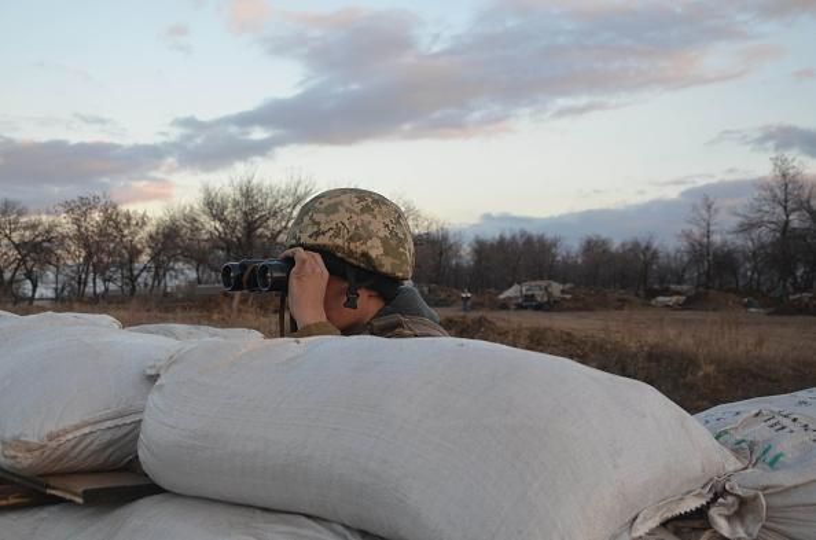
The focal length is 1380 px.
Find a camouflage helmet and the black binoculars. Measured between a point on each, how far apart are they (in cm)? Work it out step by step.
Camouflage helmet: at (356, 231), depth ≈ 298.5 cm
Black binoculars: at (257, 275), depth ≈ 298.3 cm
Gap in the image plane ≈ 23.3 cm
Depth gap = 298.5 - 298.3 = 0.2 cm
Total distance = √(gap in the image plane² + depth gap²) = √(23.3² + 0.2²) = 23.3 cm
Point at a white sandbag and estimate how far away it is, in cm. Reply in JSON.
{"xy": [197, 331], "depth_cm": 396.8}
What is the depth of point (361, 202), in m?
3.028
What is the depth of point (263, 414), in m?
2.332
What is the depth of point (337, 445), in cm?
224.9
